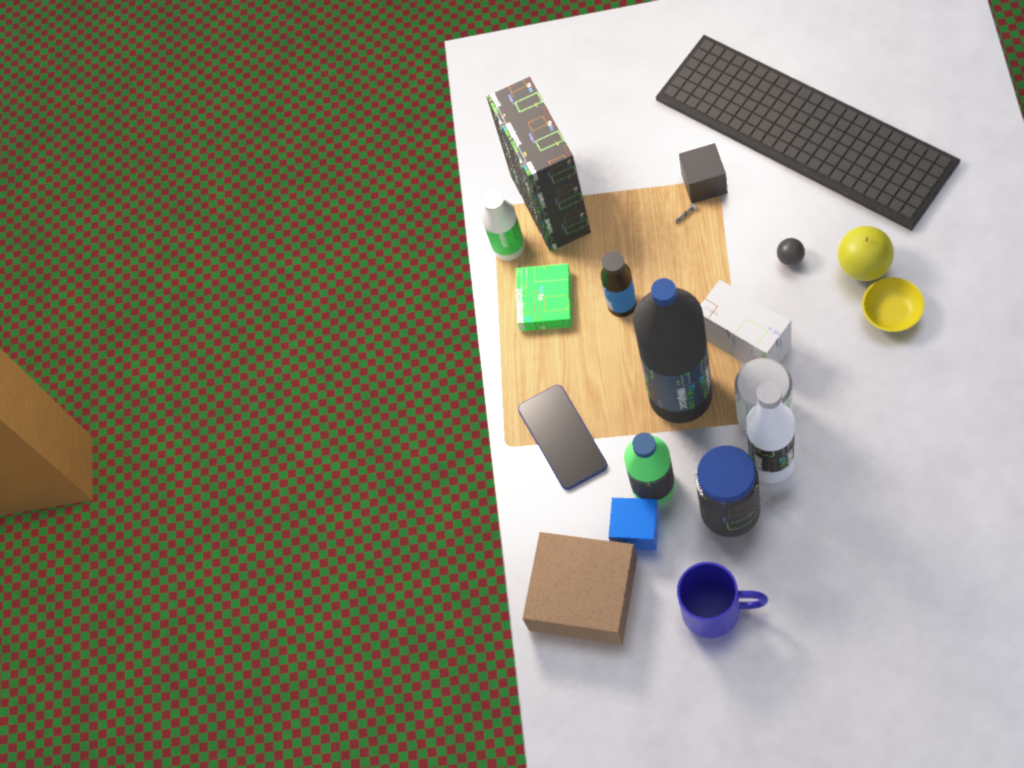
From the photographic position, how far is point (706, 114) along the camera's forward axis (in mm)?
2365

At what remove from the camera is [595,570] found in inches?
80.97

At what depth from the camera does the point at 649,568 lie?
2108 mm

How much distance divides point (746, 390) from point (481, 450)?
1039mm

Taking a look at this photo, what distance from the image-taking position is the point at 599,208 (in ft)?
7.692

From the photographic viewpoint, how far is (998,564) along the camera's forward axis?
2.036m

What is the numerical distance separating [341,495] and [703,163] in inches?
43.37

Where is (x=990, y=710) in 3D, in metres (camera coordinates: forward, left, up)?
(1.964, -0.586, -0.400)

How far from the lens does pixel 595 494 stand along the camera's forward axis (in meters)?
2.162

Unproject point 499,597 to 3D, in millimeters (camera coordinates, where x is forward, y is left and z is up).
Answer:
(2912, 23, -388)

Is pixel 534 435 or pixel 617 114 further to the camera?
pixel 617 114

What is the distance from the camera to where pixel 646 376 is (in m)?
2.098

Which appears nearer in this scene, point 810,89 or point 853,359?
point 853,359

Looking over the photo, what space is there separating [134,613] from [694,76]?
1.464m

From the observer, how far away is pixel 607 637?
6.725 ft

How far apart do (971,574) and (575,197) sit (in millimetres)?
731
